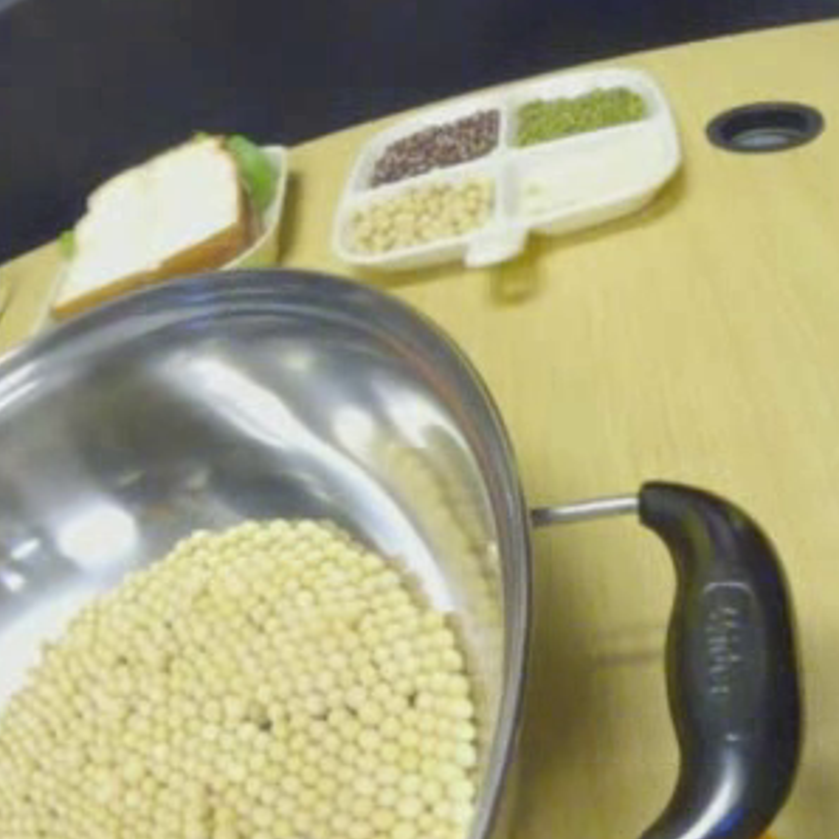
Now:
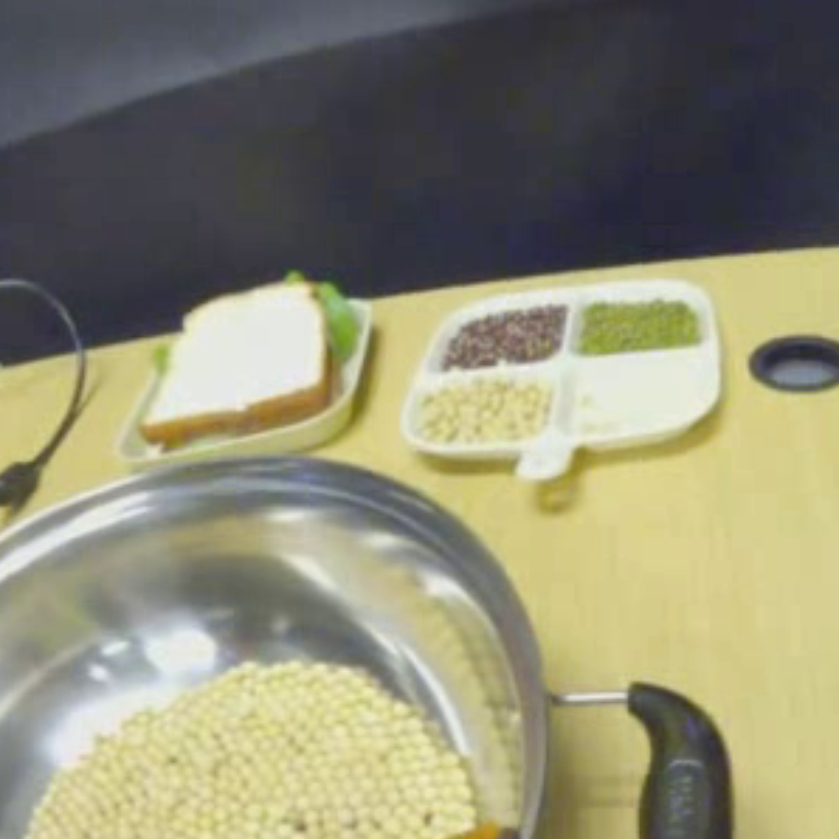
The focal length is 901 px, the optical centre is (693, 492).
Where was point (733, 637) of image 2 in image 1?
[743, 404]
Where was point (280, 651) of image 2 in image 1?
[212, 511]
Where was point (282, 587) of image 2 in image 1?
[202, 434]
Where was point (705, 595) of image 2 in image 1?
[702, 364]
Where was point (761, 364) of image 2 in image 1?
[719, 133]
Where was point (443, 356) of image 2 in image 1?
[369, 175]
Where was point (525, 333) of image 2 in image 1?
[456, 141]
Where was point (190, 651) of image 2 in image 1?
[108, 533]
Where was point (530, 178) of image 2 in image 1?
[438, 11]
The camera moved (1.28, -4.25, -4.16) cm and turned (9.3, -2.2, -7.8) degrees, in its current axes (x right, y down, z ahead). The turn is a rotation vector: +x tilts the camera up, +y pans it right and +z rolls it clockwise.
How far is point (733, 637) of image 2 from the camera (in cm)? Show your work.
Match in image 1: (743, 404)
Lens distortion: too large to triangulate
Depth ≈ 31.1 cm
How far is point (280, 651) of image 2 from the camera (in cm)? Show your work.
Match in image 1: (212, 511)
Lens distortion: too large to triangulate
Depth ≈ 29.8 cm
